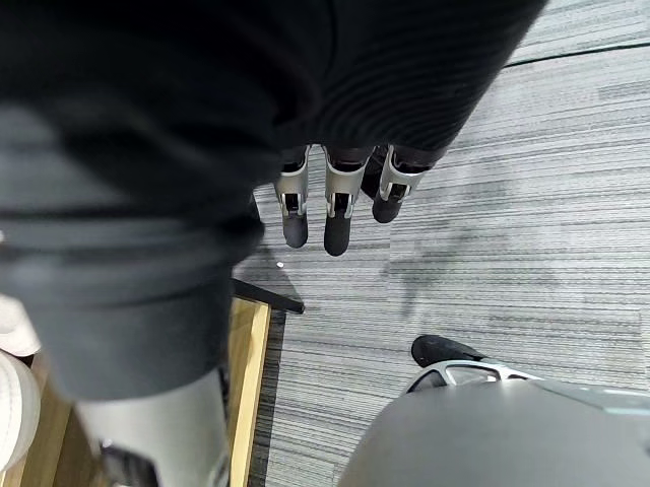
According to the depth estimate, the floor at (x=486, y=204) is 56.3 cm from the camera.
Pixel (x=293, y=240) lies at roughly 17.3 cm from the camera.
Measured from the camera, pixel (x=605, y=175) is 49.7 cm away.
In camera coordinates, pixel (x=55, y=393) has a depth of 25.8 cm.
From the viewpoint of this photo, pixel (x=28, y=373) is 24.3 cm away.
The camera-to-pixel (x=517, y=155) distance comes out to 56.4 cm.
